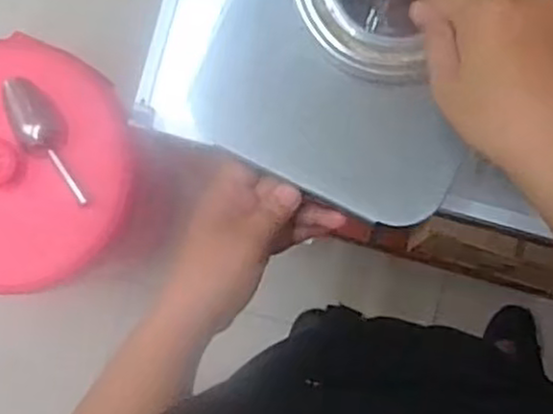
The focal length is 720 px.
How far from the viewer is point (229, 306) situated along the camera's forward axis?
45.5 cm

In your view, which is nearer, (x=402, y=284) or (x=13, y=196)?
(x=13, y=196)

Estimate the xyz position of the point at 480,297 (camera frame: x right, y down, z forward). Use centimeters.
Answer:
(37.5, 16.7, 131.2)

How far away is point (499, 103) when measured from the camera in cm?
35.8

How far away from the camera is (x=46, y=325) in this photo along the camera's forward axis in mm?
1597

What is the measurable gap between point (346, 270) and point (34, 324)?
71.9 cm

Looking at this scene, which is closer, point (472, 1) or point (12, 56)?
point (472, 1)

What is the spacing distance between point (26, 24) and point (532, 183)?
1318 millimetres

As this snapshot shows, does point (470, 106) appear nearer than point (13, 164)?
Yes

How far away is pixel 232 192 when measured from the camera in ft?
1.487

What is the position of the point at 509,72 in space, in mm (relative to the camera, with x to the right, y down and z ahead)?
(112, -64, 352)

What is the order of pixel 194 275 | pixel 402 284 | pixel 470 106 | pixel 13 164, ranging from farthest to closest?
pixel 402 284
pixel 13 164
pixel 194 275
pixel 470 106

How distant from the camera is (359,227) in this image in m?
1.233

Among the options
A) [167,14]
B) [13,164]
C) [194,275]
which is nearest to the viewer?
[194,275]

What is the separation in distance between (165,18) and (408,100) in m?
0.244

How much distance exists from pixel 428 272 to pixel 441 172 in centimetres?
90.6

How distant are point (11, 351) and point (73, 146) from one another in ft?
2.594

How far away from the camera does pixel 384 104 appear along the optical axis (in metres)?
0.449

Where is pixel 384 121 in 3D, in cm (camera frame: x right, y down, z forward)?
(6.6, -5.2, 44.9)

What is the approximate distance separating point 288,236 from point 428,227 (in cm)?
68.1

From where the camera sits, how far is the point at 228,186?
1.486ft

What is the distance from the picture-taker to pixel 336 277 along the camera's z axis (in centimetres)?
136.8

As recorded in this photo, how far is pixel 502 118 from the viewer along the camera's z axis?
0.359 m
